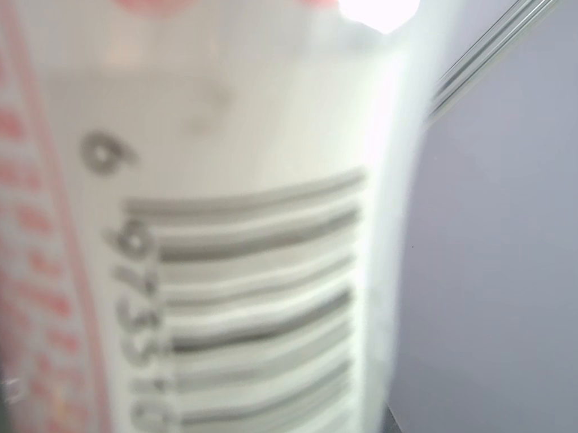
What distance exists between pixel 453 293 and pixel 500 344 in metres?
0.094

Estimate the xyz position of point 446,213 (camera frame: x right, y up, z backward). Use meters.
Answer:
(0.280, 0.011, -0.807)

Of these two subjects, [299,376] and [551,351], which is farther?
[551,351]

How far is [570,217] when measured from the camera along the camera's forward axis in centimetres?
70.2

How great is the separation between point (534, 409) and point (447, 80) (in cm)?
52.6

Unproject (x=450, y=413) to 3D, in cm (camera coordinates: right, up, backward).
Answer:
(26.3, -31.4, -77.6)

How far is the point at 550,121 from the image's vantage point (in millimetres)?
723

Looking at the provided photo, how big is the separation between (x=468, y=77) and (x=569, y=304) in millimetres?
377

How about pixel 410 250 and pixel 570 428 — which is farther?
pixel 410 250

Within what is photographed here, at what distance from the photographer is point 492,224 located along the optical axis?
76.3 centimetres

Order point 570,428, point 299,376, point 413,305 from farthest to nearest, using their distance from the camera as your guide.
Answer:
point 413,305, point 570,428, point 299,376

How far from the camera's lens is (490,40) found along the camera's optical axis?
745 millimetres

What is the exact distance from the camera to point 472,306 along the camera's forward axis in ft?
2.534

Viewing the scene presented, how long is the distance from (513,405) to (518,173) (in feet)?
1.147

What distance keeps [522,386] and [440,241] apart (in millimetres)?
236

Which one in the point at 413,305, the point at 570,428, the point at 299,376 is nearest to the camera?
the point at 299,376

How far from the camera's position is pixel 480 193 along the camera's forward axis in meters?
0.776

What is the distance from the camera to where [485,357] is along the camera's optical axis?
756mm

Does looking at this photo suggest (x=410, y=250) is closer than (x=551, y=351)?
No

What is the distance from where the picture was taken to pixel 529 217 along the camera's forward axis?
0.733m

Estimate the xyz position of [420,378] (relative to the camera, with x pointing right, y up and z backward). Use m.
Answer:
(0.227, -0.275, -0.810)

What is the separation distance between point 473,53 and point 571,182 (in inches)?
9.90

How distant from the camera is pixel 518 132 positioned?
2.455 feet
